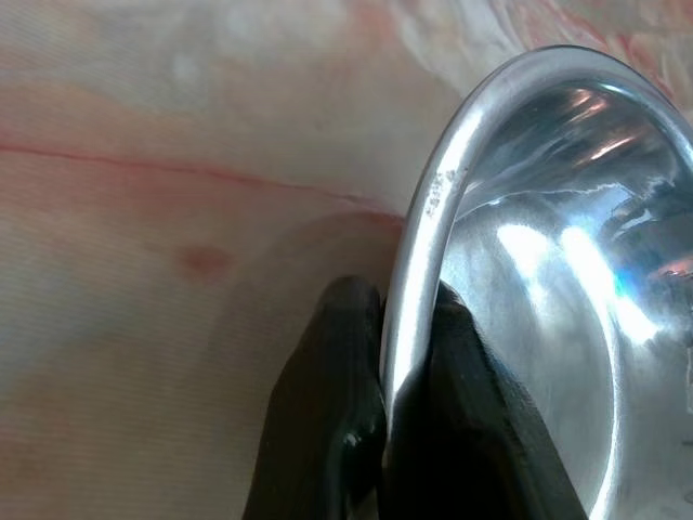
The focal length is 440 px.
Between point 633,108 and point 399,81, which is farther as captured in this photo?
point 399,81

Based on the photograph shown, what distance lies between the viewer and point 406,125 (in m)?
0.174

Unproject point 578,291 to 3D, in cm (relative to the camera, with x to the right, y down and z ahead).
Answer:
(8.3, 1.1, 15.8)

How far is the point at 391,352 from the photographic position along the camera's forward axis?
0.064m

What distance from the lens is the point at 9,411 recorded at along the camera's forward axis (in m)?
0.088

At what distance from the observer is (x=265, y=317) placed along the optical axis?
12.0 centimetres

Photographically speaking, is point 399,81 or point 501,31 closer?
point 399,81

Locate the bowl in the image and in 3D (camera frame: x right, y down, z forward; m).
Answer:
(562,282), at (0.076, 0.007, 0.154)

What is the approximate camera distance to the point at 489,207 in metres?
0.141

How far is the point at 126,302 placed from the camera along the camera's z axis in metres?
0.104

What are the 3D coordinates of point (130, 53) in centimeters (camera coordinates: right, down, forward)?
(-6.3, -6.0, 12.5)

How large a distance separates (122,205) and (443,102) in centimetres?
13.9

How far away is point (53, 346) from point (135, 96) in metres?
0.070

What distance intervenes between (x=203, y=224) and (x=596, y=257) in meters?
0.135

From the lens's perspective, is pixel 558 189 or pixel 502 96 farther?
pixel 558 189

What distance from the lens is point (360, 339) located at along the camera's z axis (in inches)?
2.53

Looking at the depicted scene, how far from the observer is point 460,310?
7.3 cm

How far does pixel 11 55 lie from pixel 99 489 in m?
0.106
